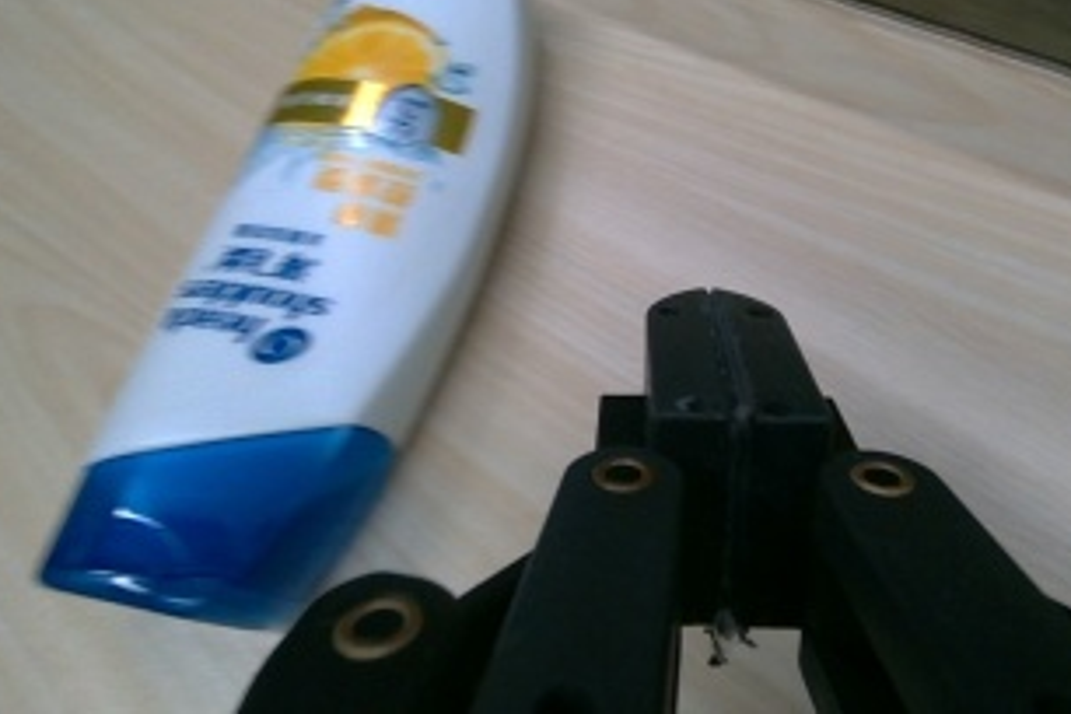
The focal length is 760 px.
To fit around the blue cap, the fingers should spread 3.0 centimeters.
Seen from the camera, the bottle lies at a depth of 14.0 centimeters.
